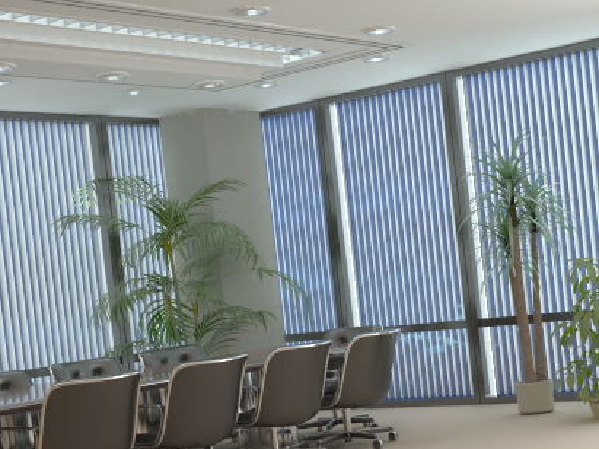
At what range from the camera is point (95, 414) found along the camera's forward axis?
7.43 metres

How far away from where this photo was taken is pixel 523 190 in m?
11.3

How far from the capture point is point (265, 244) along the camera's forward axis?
13.0 m

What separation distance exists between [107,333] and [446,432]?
390cm

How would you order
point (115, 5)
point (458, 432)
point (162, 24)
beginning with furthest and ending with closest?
point (458, 432) → point (162, 24) → point (115, 5)

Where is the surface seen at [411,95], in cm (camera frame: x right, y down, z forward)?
(105, -120, 1206)

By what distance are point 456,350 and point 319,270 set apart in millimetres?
1799

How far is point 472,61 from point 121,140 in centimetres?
358

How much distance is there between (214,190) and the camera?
41.1 ft

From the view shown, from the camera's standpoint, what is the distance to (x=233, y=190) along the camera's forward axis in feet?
39.3

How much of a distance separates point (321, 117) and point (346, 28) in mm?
3368

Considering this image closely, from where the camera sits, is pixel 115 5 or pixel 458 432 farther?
pixel 458 432

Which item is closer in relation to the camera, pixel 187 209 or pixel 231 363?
pixel 231 363

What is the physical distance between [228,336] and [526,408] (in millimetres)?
3336

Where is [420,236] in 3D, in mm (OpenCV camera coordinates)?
(1135, 116, 12024)

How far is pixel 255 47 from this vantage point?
981 centimetres

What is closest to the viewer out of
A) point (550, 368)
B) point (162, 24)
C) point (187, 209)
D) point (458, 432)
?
point (162, 24)

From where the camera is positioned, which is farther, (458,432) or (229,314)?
(229,314)

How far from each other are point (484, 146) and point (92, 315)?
3765 mm

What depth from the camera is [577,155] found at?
11.0m

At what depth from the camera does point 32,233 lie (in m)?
11.9

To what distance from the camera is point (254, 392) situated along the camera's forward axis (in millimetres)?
9864

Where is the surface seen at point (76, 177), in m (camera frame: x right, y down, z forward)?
(-2.04, -0.43, 12.31)
